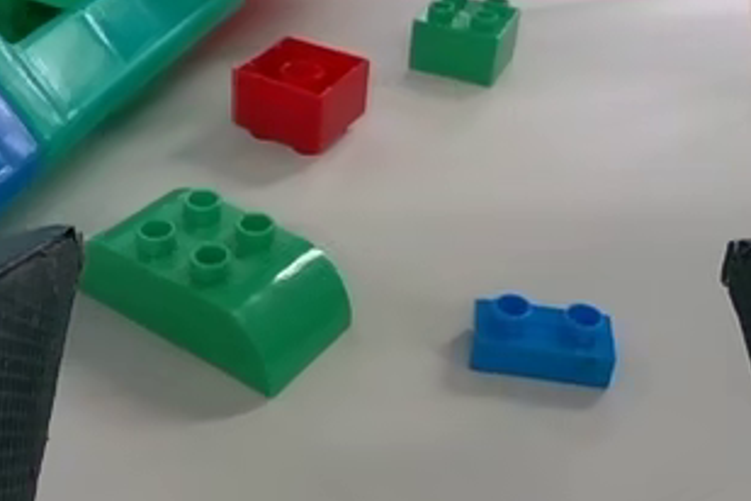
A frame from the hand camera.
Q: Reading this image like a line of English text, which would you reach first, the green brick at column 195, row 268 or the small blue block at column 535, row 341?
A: The green brick
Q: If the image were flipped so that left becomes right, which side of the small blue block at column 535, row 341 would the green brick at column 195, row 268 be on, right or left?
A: Right
